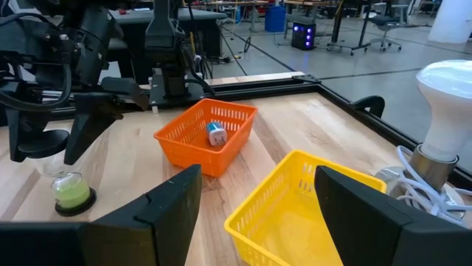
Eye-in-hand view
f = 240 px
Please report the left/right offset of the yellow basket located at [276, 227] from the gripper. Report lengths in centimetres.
3.6 centimetres to the right.
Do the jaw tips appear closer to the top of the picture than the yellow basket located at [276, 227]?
Yes.
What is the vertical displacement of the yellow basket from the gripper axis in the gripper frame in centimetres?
14.4 centimetres down.
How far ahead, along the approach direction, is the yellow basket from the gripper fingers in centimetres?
12.6 centimetres.
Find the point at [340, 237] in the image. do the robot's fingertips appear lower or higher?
Higher.
